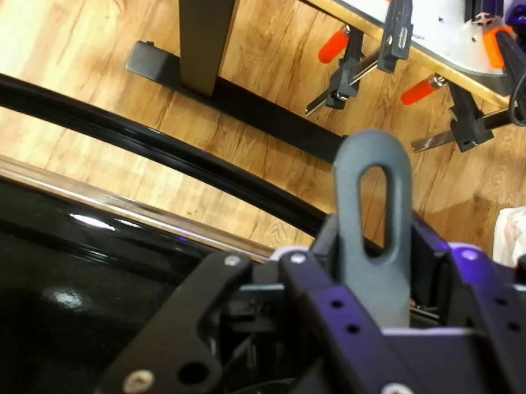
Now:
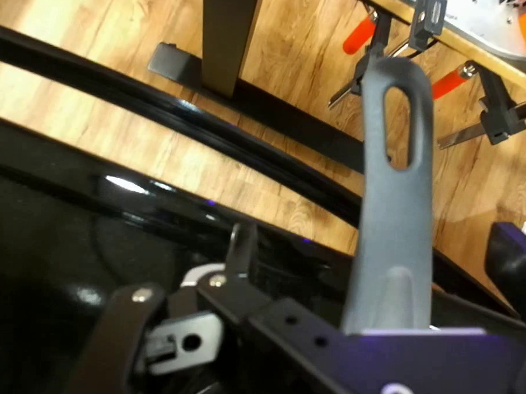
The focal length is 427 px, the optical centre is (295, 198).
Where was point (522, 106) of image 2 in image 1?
[488, 117]
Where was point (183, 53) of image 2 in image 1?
[161, 52]
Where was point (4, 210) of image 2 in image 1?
out of view
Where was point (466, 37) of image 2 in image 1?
[433, 56]
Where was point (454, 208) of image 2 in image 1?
[433, 199]
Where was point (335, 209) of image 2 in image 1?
[306, 227]
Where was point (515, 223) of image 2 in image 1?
[492, 212]
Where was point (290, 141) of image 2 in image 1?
[271, 137]
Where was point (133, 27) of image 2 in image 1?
[109, 24]
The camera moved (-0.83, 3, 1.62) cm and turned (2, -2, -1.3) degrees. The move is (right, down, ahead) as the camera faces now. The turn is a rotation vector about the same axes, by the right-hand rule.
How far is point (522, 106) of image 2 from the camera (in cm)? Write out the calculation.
Match in image 1: (488, 117)
Lens distortion: small
Without the rotation = (488, 117) rotated by (-2, 2, 1.3) degrees = (507, 136)
Shift in y = 136 - 106 = 30 px
Pixels from centre = 136 - 198 = -62 px
Depth = (focal length * move down - pixels from centre * move ahead) / shift = (427 * 3 - (-62) * 1.62) / 30 = (1281 - (-100.44)) / 30 = 1381.44 / 30 = 46.0 cm
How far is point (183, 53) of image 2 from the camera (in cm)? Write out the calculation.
Match in image 1: (161, 52)
Lens distortion: small
Without the rotation = (161, 52) rotated by (-2, 2, 1.3) degrees = (182, 67)
Shift in y = 67 - 53 = 14 px
Pixels from centre = 67 - 198 = -131 px
Depth = (focal length * move down - pixels from centre * move ahead) / shift = (427 * 3 - (-131) * 1.62) / 14 = (1281 - (-212.22)) / 14 = 1493.22 / 14 = 106.7 cm
